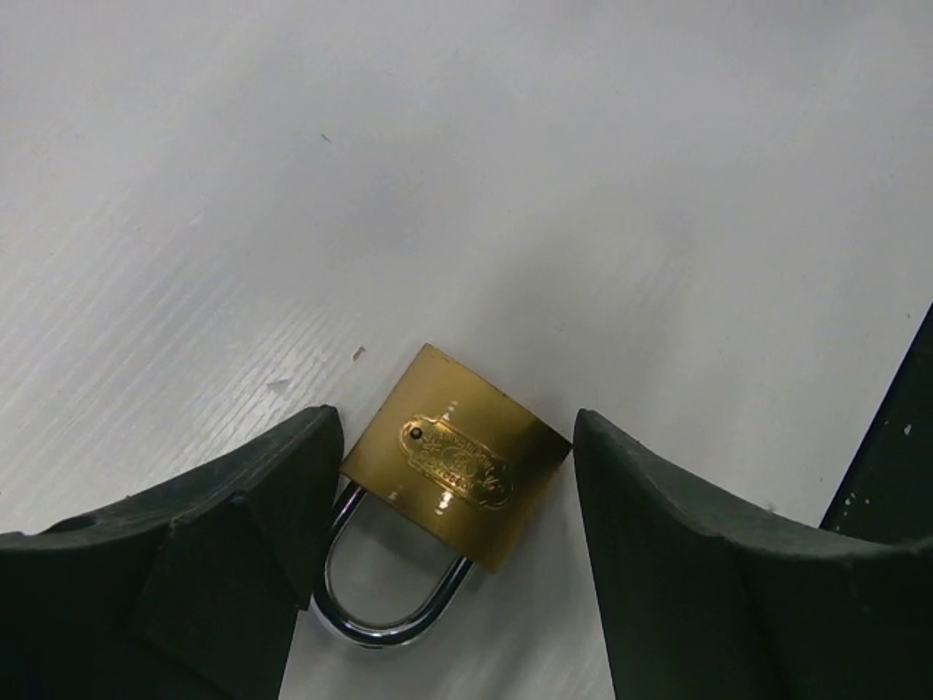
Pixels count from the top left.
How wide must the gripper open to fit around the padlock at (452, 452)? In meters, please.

0.045 meters

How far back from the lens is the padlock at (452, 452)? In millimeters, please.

134 millimeters

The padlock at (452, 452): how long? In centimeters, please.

7.5 centimeters

